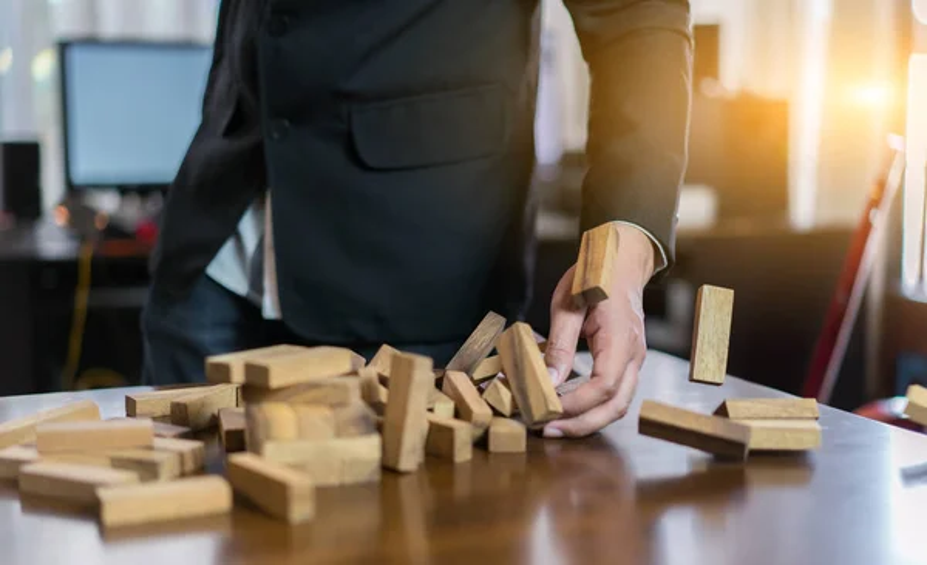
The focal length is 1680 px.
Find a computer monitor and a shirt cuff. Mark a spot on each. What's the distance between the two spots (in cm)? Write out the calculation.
Computer monitor: pixel (129, 111), depth: about 318.1 cm
Shirt cuff: pixel (657, 247), depth: about 138.0 cm
Offset across the image: about 84.3 cm
Depth offset = 318.1 - 138.0 = 180.1 cm
Total distance = sqrt(offset across the image^2 + depth offset^2) = sqrt(84.3^2 + 180.1^2) = 198.9 cm
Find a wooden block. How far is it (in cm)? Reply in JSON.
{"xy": [164, 500], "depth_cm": 105.6}
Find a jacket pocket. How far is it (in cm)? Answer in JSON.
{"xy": [430, 128], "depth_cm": 153.1}
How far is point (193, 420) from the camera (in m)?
1.24
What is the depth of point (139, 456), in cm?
111.4
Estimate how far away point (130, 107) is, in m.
3.18
